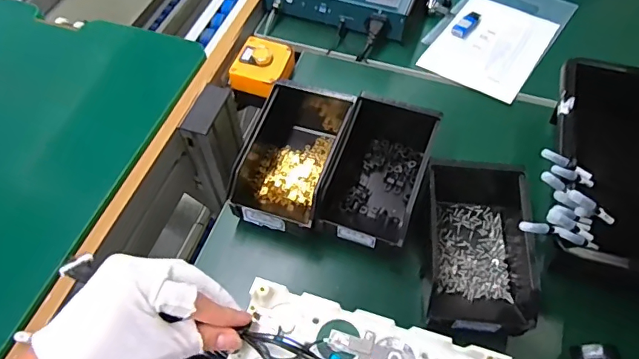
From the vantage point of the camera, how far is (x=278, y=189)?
595mm

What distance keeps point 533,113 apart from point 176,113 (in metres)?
0.481

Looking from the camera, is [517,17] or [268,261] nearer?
[268,261]

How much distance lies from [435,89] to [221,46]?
1.054 feet

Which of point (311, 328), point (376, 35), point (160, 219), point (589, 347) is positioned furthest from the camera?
point (376, 35)

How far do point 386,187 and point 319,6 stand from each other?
322 millimetres

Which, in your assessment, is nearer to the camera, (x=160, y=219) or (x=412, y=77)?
(x=160, y=219)

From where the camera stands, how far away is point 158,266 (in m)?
0.336

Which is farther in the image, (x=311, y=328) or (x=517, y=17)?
(x=517, y=17)

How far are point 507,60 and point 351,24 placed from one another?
0.241 metres

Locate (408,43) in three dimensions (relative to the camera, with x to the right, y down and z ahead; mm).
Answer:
(138, -210, 745)

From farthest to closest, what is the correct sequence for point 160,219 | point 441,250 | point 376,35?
point 376,35, point 160,219, point 441,250

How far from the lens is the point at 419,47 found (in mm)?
744

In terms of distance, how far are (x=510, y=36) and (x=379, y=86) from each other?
22.5 centimetres

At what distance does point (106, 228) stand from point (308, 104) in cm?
29.8

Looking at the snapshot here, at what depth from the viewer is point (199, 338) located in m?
0.334

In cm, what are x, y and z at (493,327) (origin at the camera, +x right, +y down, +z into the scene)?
(17.0, 14.5, 47.1)

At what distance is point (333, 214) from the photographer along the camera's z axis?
56.0 centimetres

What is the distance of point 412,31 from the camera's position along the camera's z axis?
2.494 ft

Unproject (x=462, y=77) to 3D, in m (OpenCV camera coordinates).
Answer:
(0.212, -0.152, 0.712)

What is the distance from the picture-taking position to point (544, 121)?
0.645m

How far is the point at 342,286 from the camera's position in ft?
1.858

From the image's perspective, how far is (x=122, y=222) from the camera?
1.839 ft
